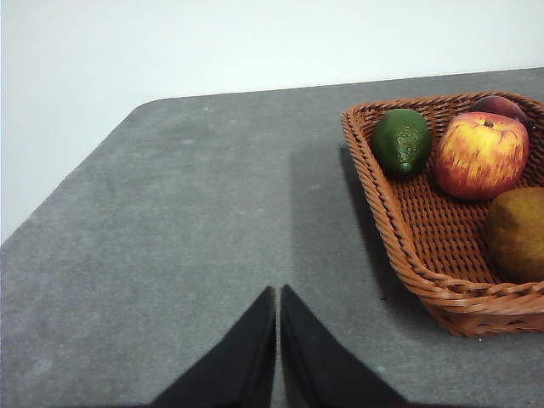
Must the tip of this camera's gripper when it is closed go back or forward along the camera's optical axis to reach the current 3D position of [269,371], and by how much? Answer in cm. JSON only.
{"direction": "back", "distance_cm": 1.8}

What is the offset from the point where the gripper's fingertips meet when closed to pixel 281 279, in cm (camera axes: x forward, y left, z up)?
(17.2, -0.1, -2.8)

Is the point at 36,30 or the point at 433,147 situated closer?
the point at 433,147

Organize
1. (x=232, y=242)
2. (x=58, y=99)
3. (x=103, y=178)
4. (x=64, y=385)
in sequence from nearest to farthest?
1. (x=64, y=385)
2. (x=232, y=242)
3. (x=103, y=178)
4. (x=58, y=99)

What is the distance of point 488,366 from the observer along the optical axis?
8.77 inches

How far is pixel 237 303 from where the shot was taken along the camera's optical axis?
279 millimetres

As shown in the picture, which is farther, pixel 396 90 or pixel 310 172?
pixel 396 90

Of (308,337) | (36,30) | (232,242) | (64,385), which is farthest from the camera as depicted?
(36,30)

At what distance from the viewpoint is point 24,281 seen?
318mm

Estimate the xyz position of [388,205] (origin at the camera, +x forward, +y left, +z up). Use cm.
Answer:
(25.8, -7.3, 0.0)

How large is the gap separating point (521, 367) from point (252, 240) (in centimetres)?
20.9

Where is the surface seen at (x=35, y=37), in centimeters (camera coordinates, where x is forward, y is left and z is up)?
(65.7, 41.4, 28.4)

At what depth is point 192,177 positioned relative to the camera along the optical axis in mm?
447

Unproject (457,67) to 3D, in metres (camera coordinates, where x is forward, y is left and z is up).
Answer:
(0.688, -0.317, 0.243)

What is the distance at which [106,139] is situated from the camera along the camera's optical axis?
22.75 inches

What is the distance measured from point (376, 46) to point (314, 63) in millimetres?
109

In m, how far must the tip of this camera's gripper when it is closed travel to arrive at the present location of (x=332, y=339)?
0.037

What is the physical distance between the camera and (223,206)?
38.8 cm

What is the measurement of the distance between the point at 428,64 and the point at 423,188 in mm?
416

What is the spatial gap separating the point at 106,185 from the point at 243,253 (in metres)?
0.218

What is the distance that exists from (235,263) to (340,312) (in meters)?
0.096

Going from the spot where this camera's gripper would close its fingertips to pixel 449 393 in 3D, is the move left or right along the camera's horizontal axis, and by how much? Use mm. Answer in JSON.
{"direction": "right", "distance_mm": 92}

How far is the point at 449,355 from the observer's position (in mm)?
231

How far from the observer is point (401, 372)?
0.224m

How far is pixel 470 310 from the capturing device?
0.190 meters

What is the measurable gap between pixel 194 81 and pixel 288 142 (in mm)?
285

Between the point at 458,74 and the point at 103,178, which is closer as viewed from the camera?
the point at 103,178
